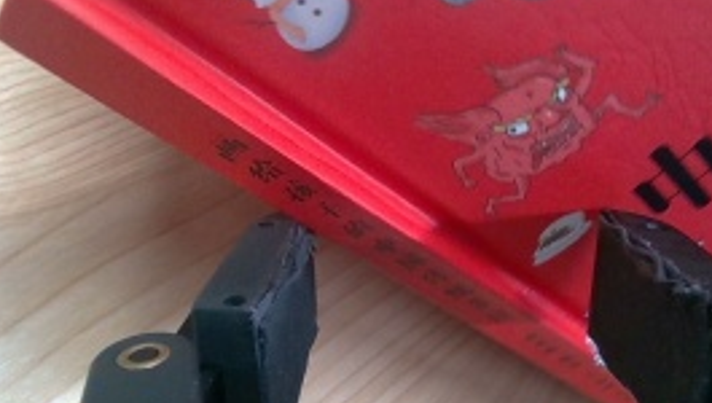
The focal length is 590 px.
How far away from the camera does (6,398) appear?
0.347 feet

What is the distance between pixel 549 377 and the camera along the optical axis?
203 millimetres

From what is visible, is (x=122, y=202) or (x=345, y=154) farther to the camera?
(x=122, y=202)

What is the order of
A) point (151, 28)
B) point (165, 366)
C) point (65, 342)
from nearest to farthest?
point (165, 366), point (151, 28), point (65, 342)

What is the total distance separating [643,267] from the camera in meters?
0.08

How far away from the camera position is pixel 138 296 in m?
0.13

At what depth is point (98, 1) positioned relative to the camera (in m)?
0.08

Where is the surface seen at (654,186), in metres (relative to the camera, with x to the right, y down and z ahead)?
(0.054, -0.003, 0.102)

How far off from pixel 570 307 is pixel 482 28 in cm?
7.0

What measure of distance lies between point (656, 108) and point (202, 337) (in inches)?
3.50

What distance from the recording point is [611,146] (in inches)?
4.34

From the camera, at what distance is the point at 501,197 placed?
117 mm

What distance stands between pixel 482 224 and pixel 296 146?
47 mm

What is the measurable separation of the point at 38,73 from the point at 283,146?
7.6 centimetres

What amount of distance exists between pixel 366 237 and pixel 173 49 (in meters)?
0.04

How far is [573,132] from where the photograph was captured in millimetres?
109

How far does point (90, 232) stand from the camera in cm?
12.8

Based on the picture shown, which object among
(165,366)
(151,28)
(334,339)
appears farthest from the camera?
(334,339)

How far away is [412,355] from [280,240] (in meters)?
0.09

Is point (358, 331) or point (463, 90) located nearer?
point (463, 90)

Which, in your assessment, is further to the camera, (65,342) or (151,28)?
(65,342)

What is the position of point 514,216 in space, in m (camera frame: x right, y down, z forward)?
(0.033, 0.003, 0.119)

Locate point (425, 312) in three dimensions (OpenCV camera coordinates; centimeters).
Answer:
(2.2, 3.5, 17.8)
